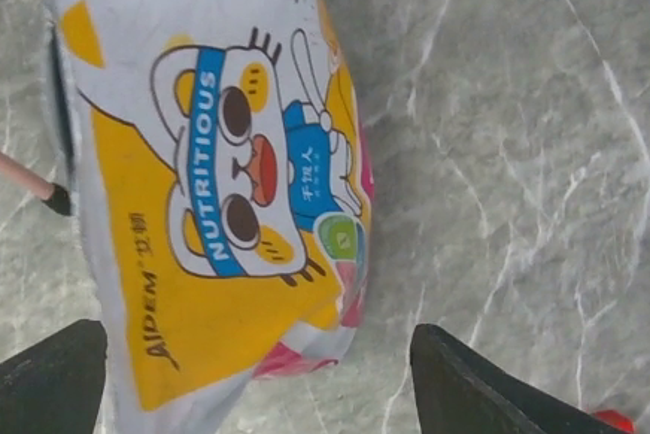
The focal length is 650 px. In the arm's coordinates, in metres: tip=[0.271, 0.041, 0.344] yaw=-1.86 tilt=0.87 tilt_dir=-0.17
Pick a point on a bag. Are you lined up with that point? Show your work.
Bag: pixel (221, 173)
Where the gripper would land if lowered straight down: (311, 291)
Gap right in the image ≈ -0.035 m
Gap up in the image ≈ 0.051 m
Image right, in the arm's axes = (cos(yaw), sin(yaw)) = (cos(-1.86), sin(-1.86)) = (-0.285, -0.958)
Image up, in the arm's axes = (-sin(yaw), cos(yaw)) = (0.958, -0.285)
Move = gap right × image right + gap up × image up = -0.035 × (-0.285, -0.958) + 0.051 × (0.958, -0.285) = (0.059, 0.019) m
Target = tip + move = (0.271, 0.041) + (0.059, 0.019) = (0.330, 0.060) m
Length of the move = √(0.059² + 0.019²) = 0.062 m
Lined up (within 0.02 m)? 0.062 ≥ 0.02, so no
